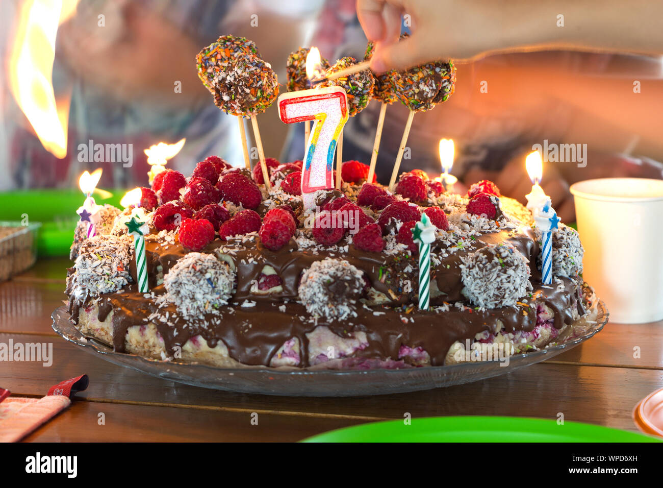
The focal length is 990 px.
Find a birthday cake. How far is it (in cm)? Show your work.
Pixel: (321, 247)
Edges: (78, 235), (579, 259)
Size in pixels = √((579 - 78)² + (259 - 235)²) = 502 px
Real size ≈ 29.4 cm
Distance from the camera = focal length × real size / size in pixels = 990 × 29.4 / 502 = 58.0 cm
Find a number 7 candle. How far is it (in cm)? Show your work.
Pixel: (320, 132)
Edges: (313, 205), (316, 89)
Size in pixels = √((316 - 313)² + (205 - 89)²) = 116 px
Real size ≈ 7.4 cm
Distance from the camera = focal length × real size / size in pixels = 990 × 7.4 / 116 = 63.2 cm
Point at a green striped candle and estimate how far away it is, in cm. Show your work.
Pixel: (424, 257)
Edges: (424, 213), (424, 309)
Size in pixels = 309 - 213 = 96 px
Real size ≈ 5.4 cm
Distance from the camera = focal length × real size / size in pixels = 990 × 5.4 / 96 = 55.7 cm
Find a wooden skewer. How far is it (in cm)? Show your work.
Pixel: (401, 150)
Edges: (390, 190), (412, 110)
Size in pixels = √((412 - 390)² + (190 - 110)²) = 83 px
Real size ≈ 5.6 cm
Distance from the camera = focal length × real size / size in pixels = 990 × 5.6 / 83 = 66.8 cm
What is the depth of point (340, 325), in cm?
54.2
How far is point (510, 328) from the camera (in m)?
0.559
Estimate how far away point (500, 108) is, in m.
0.860
